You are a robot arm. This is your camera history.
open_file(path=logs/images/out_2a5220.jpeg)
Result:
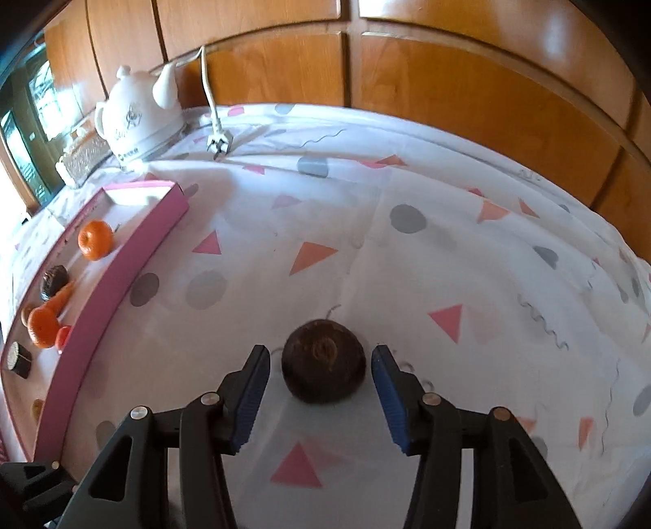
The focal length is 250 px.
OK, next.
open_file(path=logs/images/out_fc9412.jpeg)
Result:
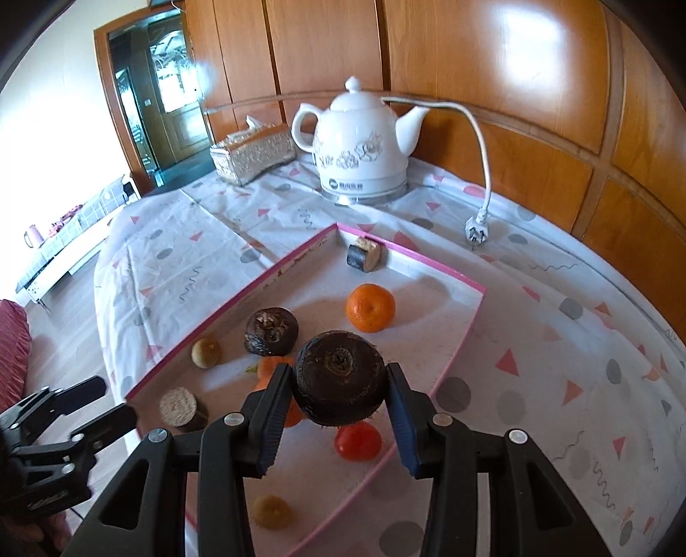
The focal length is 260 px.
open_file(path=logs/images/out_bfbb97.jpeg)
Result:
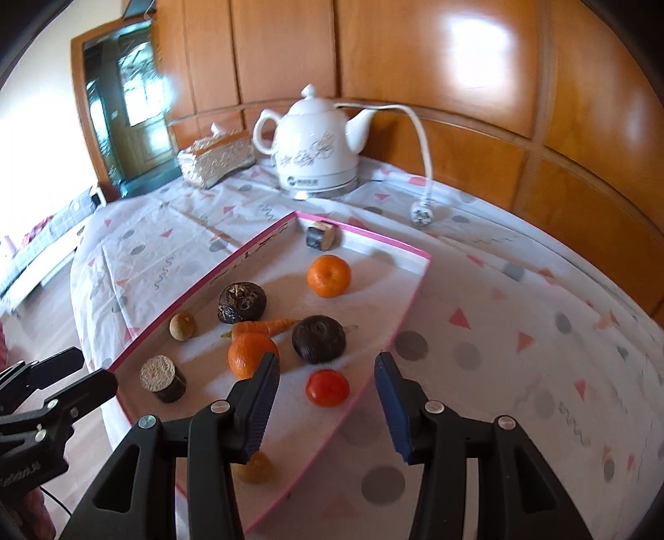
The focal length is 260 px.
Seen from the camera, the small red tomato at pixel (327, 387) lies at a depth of 16.4 centimeters.
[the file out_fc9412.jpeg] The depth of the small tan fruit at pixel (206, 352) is 20.5 centimeters.
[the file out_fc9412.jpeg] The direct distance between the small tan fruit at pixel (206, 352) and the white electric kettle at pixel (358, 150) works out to 30.9 centimeters.
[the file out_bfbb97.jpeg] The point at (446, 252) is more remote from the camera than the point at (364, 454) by 13.2 centimeters.
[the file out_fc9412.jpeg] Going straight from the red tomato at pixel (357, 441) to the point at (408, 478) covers 5.1 centimeters.
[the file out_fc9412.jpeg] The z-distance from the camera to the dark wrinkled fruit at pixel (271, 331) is 21.0 centimeters.
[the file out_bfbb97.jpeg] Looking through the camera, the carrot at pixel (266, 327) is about 21.3 centimeters away.
